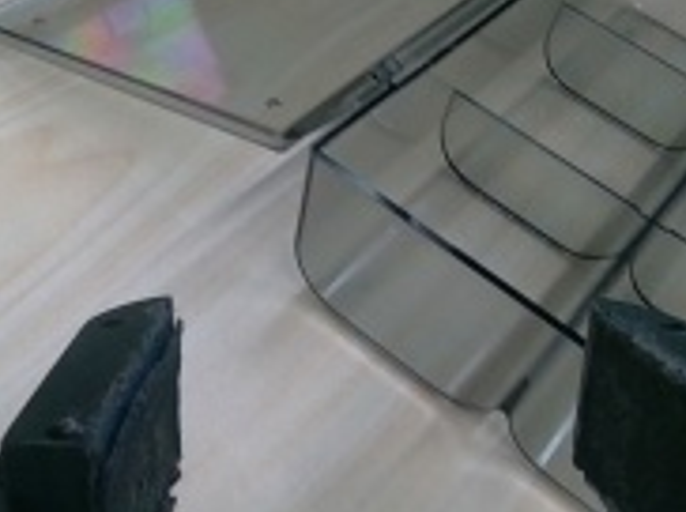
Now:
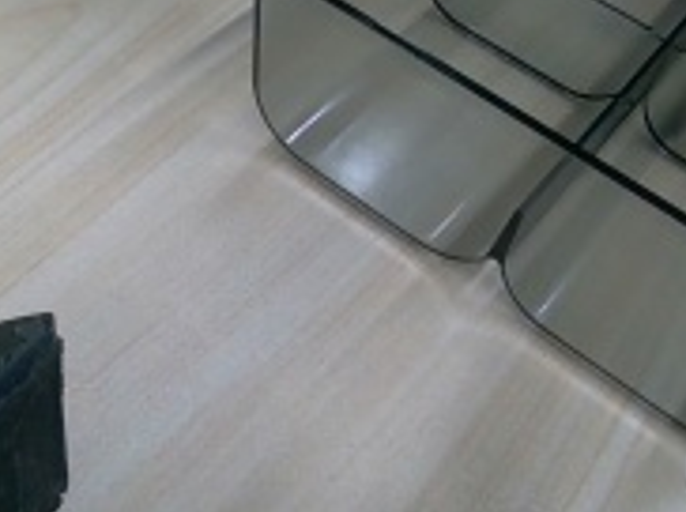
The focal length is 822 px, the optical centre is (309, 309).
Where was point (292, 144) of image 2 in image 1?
[327, 298]
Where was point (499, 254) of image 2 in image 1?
[507, 408]
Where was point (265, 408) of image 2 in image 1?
out of view
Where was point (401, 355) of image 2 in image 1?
[419, 493]
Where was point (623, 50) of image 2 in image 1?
[611, 212]
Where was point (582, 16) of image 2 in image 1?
[575, 179]
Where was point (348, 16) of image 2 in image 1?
[391, 213]
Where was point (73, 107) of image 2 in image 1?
[130, 251]
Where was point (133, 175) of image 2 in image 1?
[184, 317]
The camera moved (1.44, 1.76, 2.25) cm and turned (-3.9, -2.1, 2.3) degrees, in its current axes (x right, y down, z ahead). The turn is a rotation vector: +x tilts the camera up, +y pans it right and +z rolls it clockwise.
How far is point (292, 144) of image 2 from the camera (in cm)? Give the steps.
Same point in image 1: (327, 298)
Lens distortion: small
With the camera's turn undone = (327, 298) rotated by (3.9, 2.1, -2.3) degrees = (356, 241)
Parallax in y = 241 − 144 = 97 px
Pixels from centre = 241 − 309 = -68 px
Depth = (focal length × move down − pixels from centre × move ahead) ÷ parallax = (822 × 1.76 − (-68) × 2.25) ÷ 97 = (1446.72 − (-153)) ÷ 97 = 1599.72 ÷ 97 = 16.5 cm
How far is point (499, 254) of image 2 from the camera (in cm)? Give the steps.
Same point in image 1: (507, 408)
Lens distortion: small
With the camera's turn undone = (507, 408) rotated by (3.9, 2.1, -2.3) degrees = (541, 344)
Parallax in y = 344 − 254 = 90 px
Pixels from centre = 344 − 309 = 35 px
Depth = (focal length × move down − pixels from centre × move ahead) ÷ parallax = (822 × 1.76 − 35 × 2.25) ÷ 90 = (1446.72 − 78.75) ÷ 90 = 1367.97 ÷ 90 = 15.2 cm
